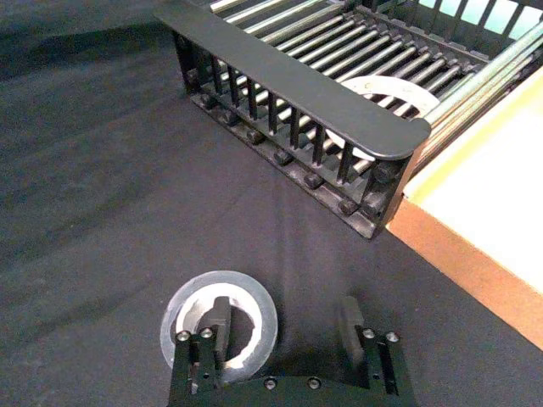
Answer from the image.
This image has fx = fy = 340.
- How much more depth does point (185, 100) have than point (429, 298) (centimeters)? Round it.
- 12 cm
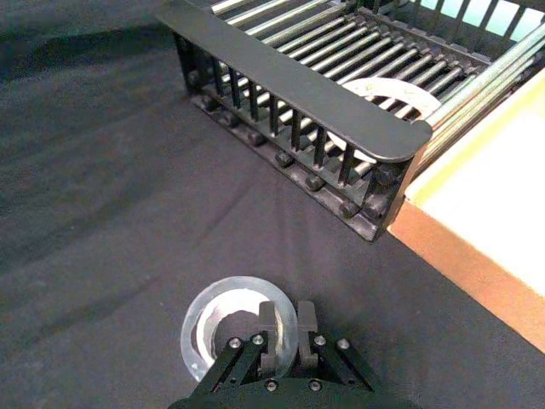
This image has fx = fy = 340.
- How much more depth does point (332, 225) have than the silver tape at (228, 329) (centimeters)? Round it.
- 4 cm
